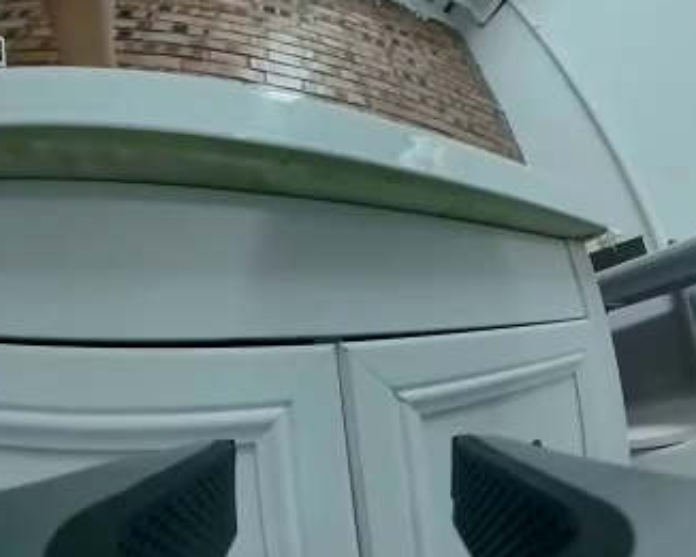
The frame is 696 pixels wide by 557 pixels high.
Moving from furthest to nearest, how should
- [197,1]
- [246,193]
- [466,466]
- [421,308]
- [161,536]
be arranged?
[197,1]
[421,308]
[246,193]
[466,466]
[161,536]

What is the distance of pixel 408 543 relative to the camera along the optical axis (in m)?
0.161

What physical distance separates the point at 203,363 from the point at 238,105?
0.138 metres

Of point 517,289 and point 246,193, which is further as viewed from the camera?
point 517,289

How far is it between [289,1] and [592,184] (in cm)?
136.8

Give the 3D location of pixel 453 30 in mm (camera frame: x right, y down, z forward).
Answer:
(598, -1373, 1483)

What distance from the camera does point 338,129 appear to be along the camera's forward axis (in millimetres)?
180

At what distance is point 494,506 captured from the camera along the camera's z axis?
0.214ft

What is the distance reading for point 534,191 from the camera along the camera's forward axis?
0.256 meters

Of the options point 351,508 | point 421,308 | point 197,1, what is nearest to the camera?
point 351,508

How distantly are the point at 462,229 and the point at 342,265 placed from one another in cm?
11.7

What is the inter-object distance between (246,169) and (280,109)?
0.130ft

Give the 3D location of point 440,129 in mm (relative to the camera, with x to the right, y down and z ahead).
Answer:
(344, -548, 1098)

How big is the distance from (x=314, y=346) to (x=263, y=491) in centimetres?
8.1

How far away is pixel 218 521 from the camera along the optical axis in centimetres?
7.3

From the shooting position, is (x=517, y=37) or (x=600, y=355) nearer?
(x=600, y=355)

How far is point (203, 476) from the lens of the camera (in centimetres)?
7.0

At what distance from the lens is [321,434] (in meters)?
0.162

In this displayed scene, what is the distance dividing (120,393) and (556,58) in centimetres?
173.5

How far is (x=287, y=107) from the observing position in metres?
0.170

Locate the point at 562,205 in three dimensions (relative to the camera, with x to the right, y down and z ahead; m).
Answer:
(0.203, -0.068, 0.271)

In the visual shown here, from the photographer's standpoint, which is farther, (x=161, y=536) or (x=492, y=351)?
(x=492, y=351)

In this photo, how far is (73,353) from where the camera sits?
4.87 inches
